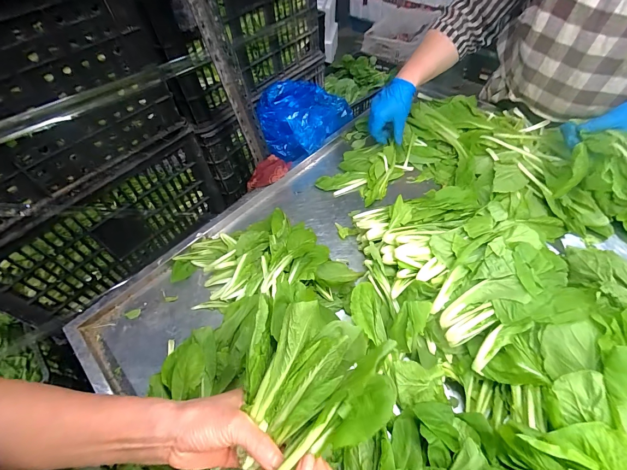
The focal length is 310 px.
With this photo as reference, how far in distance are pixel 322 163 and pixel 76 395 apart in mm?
659

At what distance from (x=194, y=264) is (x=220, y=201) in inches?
11.93

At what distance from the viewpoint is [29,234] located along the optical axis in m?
0.531

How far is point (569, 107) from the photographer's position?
2.139 ft

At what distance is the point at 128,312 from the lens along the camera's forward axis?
22.08 inches

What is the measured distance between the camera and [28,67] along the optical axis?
437 mm

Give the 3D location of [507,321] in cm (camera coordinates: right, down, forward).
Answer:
(24.9, 11.1, 39.3)

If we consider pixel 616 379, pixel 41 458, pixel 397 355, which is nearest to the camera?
pixel 41 458

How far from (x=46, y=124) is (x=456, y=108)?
2.802 ft

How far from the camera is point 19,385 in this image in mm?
299

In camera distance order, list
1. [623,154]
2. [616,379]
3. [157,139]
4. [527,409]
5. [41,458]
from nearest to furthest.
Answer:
1. [41,458]
2. [616,379]
3. [527,409]
4. [623,154]
5. [157,139]

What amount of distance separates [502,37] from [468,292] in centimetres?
72.3

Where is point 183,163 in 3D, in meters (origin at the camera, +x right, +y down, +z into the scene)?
(-0.303, -0.167, 0.712)

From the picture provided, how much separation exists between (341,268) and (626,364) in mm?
378

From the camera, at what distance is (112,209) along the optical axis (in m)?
0.635

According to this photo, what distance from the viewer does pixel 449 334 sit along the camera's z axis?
0.415m

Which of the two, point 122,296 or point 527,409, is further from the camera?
point 122,296

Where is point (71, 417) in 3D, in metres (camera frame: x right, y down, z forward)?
(-0.222, 0.167, 0.281)

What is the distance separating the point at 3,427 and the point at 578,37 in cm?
96.4

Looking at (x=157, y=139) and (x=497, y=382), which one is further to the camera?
(x=157, y=139)

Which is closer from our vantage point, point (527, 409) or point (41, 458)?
point (41, 458)

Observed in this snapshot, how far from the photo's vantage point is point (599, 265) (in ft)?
1.634

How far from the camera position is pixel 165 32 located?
0.557 metres
